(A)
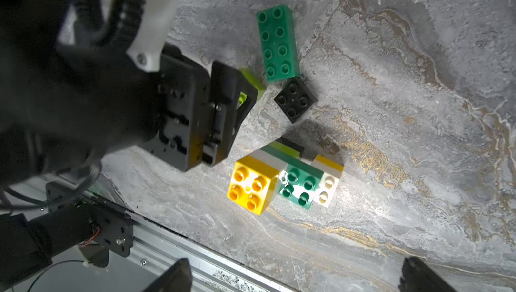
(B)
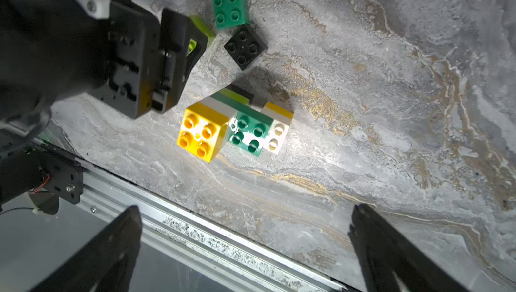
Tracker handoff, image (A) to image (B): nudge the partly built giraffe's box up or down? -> Up.
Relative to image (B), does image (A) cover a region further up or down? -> Up.
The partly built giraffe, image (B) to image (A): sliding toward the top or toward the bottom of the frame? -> Toward the bottom.
